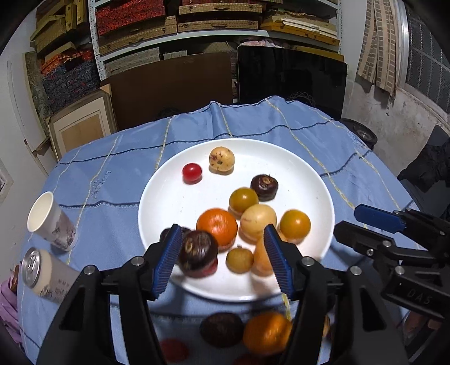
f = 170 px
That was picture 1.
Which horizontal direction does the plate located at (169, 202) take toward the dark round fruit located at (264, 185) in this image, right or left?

right

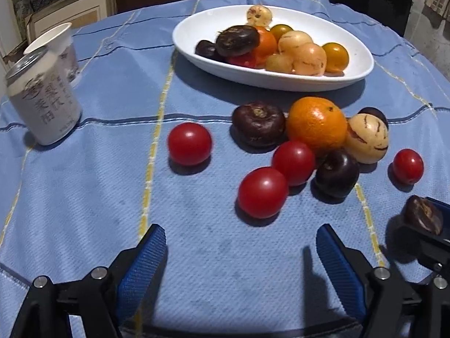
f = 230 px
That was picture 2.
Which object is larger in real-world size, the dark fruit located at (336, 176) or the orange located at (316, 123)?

orange

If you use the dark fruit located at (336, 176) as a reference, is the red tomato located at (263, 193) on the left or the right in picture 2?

left

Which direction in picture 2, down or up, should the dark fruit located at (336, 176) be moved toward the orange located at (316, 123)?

up

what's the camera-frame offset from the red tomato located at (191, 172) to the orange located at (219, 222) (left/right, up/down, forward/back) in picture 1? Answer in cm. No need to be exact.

right 4 / down 6 / back 8

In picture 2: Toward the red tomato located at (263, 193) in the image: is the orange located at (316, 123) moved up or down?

down

